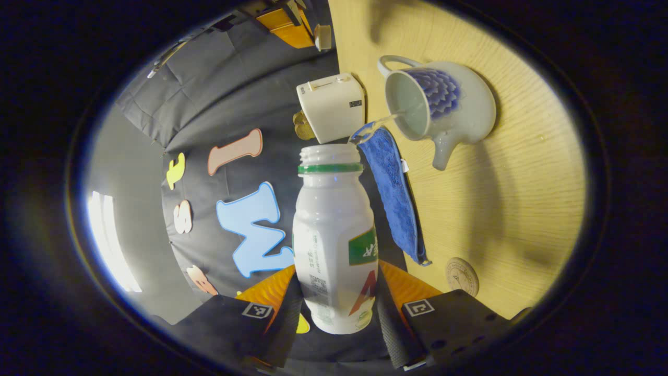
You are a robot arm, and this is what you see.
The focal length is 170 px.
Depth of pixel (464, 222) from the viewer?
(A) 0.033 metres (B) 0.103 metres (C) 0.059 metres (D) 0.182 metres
(D)
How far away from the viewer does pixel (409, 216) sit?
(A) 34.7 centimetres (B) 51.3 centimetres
(A)
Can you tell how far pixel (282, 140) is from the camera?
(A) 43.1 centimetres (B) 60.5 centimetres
(B)
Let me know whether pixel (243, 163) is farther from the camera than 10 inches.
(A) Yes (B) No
(A)
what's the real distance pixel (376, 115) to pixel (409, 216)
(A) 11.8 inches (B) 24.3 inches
(A)
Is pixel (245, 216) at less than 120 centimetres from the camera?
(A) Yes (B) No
(A)
